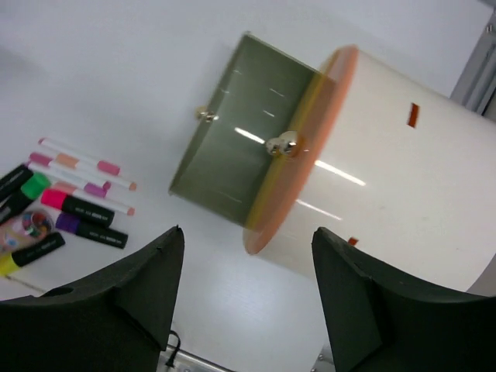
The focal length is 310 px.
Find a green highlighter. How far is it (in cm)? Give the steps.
Position in the image: (21, 199)
Edges: (15, 192), (28, 206)
Apparent size = sqrt((28 - 15)^2 + (206 - 192)^2) = 19 px
True size ≈ 2.7 cm
Distance from the camera = focal length * true size / apparent size = 310 * 2.7 / 19 = 44.1 cm
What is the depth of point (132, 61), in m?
0.45
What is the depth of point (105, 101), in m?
0.45
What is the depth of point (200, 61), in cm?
45.1
